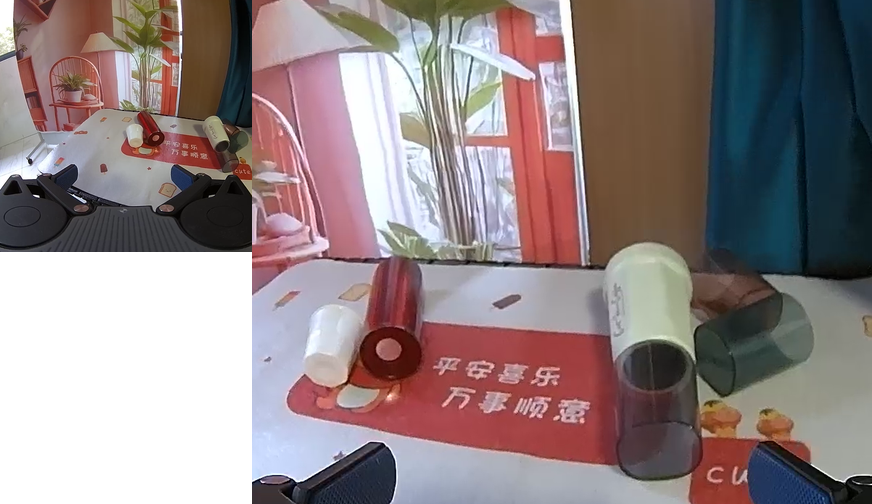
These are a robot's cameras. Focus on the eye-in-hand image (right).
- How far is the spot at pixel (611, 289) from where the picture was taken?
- approximately 20.3 in
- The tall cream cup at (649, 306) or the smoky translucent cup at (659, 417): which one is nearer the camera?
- the smoky translucent cup
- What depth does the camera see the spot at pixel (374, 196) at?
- approximately 37.2 in
